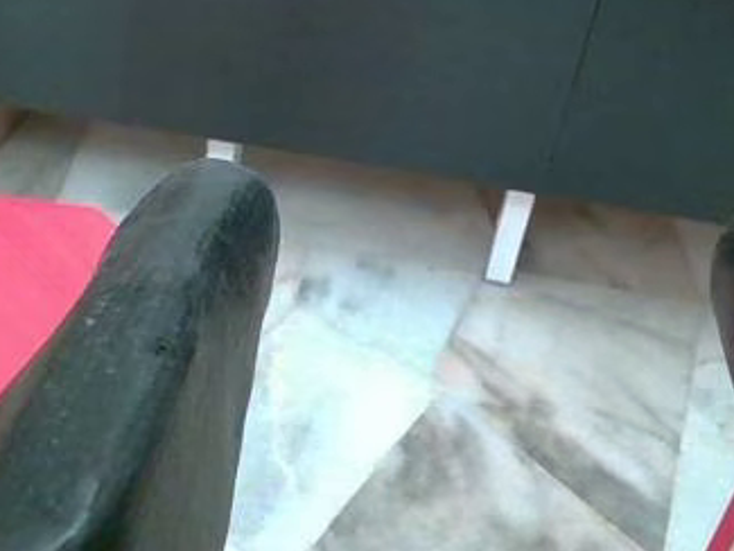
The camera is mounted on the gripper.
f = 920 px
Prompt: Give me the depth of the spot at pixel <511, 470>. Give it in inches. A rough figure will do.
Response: 41in.

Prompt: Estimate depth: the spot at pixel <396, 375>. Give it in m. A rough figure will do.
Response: 1.14m.

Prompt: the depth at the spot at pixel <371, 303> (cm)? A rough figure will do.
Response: 123cm.

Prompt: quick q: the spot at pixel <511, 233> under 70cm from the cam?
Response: No.

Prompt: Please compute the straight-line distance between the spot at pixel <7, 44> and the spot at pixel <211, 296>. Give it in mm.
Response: 1067mm.

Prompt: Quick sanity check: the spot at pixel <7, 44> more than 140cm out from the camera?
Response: No.

